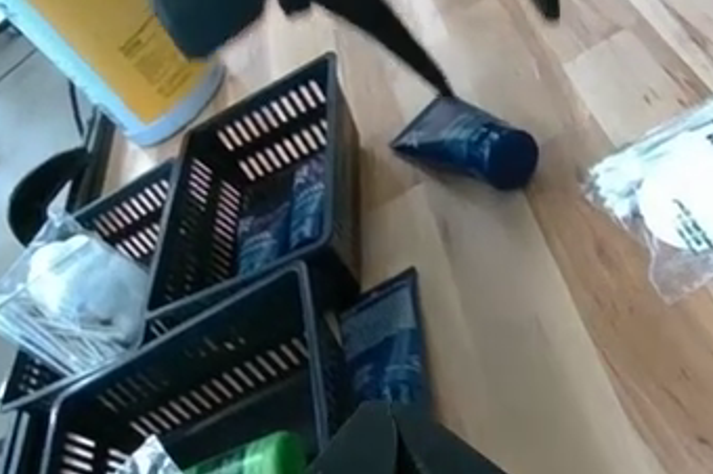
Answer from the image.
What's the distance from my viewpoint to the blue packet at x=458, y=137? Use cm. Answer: 33.0 centimeters
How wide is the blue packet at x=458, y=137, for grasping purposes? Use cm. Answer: 3.1 centimeters
